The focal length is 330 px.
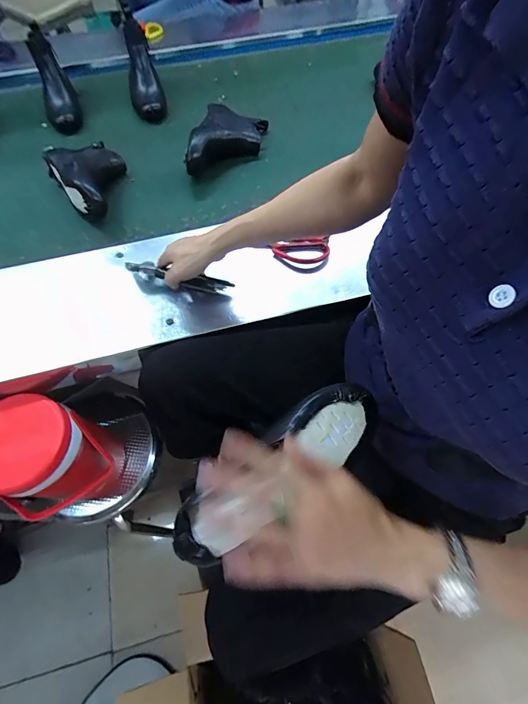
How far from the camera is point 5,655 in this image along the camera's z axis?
938 millimetres

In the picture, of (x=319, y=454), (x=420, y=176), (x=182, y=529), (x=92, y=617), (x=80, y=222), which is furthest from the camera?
(x=92, y=617)

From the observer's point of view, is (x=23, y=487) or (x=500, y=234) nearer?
(x=500, y=234)

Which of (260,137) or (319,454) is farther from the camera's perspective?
(260,137)

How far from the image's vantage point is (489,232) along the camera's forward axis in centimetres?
17.6

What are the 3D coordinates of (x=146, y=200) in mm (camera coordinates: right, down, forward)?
(-251, -324, 703)

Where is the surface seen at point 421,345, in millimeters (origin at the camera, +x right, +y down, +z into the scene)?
(105, -4, 218)

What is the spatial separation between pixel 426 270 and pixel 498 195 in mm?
50

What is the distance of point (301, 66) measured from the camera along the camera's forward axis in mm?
1012

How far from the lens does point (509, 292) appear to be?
176 mm

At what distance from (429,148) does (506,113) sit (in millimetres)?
37

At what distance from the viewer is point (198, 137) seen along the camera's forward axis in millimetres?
690

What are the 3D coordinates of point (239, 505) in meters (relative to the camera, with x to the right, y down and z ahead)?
(-0.022, 0.137, 0.295)

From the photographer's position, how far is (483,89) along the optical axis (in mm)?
167

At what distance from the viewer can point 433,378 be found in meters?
0.222

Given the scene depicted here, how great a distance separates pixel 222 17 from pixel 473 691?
7.051ft

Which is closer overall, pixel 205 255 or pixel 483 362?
pixel 483 362

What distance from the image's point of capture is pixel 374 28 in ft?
3.345

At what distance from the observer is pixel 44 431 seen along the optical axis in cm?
48.9

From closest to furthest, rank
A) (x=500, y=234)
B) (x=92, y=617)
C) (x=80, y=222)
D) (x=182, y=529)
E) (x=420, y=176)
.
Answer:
(x=500, y=234) < (x=420, y=176) < (x=182, y=529) < (x=80, y=222) < (x=92, y=617)

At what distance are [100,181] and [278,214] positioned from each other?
531mm

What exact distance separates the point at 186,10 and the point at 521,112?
1.406 meters

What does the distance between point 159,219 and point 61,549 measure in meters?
1.061
